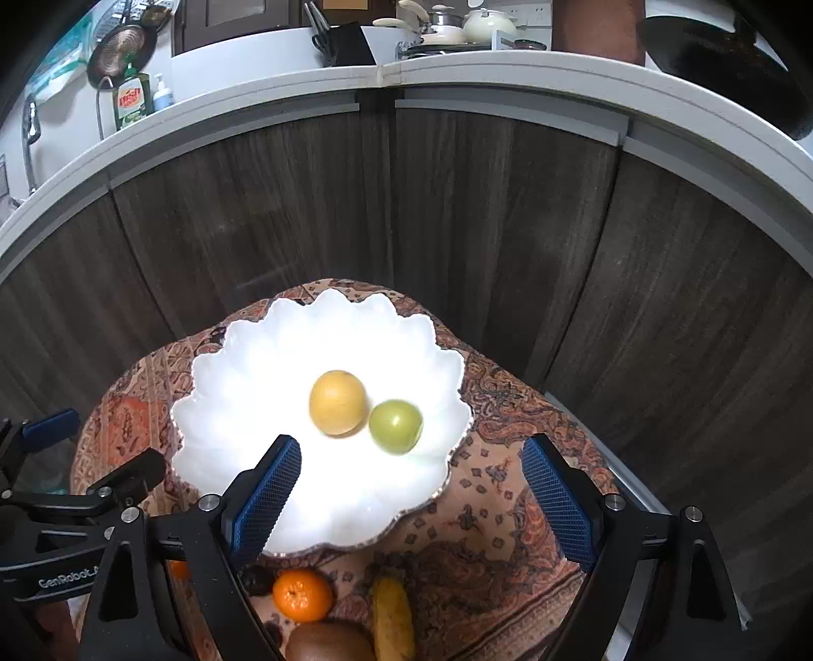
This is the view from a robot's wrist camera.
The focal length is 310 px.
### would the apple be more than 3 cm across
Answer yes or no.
Yes

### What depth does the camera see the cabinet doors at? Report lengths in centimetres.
38 cm

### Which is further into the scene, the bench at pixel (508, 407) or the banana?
The bench

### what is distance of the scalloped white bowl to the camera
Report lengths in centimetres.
29 cm

